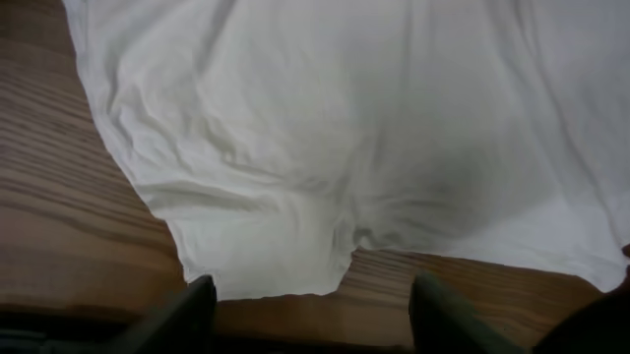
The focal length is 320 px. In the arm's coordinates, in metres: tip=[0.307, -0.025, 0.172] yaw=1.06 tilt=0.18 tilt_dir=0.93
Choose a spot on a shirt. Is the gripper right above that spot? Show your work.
Shirt: at (344, 138)
Where the gripper would land: (273, 114)
Gap right in the picture ≈ 0.060 m
Gap up in the picture ≈ -0.024 m
Picture right, in the arm's axes = (cos(yaw), sin(yaw)) = (cos(1.06), sin(1.06)) = (0.489, 0.872)
Picture up, in the arm's axes = (-sin(yaw), cos(yaw)) = (-0.872, 0.489)
Move = gap right × picture right + gap up × picture up = 0.060 × (0.489, 0.872) + (-0.024) × (-0.872, 0.489) = (0.050, 0.041) m
Goal = tip + move = (0.307, -0.025) + (0.050, 0.041) = (0.357, 0.016) m
Distance to move = √(0.050² + 0.041²) = 0.065 m
Lined up (within 0.02 m)? 0.065 ≥ 0.02, so no
